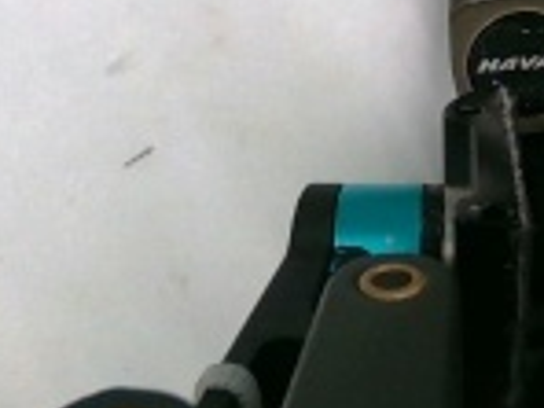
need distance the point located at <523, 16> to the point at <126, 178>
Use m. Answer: 0.065
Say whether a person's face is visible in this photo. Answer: No, there is no person's face visible in this photo.
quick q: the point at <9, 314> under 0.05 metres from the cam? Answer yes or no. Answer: No.
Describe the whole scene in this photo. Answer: A close, slightly blurry view shows dark mechanical parts along the right and bottom, set against a pale, mostly plain surface. A shiny blue-green cylindrical piece sits between the dark parts, and a brass-coloured ring is set in a dark grey part in front of it. A round black badge with pale lettering is at the top right, and a small dark mark shows on the pale surface at the left.
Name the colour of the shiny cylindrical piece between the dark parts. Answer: Blue-green (teal)
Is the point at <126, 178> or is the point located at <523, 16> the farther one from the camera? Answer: point at <126, 178>
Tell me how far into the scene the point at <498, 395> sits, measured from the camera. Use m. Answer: 0.079
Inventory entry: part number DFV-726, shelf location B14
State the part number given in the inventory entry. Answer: The part number is DFV-726.
